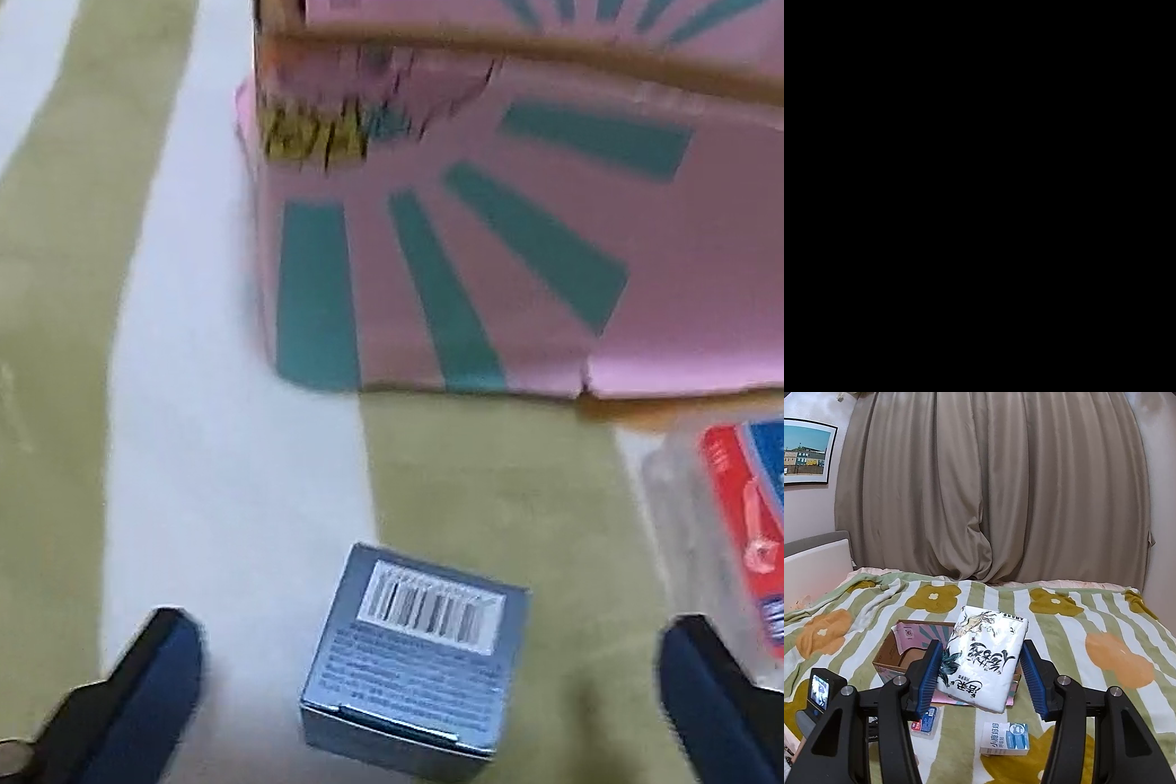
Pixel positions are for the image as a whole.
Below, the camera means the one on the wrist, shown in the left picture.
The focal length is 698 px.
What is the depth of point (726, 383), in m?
0.198
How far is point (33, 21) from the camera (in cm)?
30.5
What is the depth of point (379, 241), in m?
0.145
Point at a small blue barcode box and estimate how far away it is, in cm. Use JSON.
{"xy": [409, 674], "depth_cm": 12.2}
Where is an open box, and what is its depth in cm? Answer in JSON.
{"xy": [612, 243], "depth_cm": 15.2}
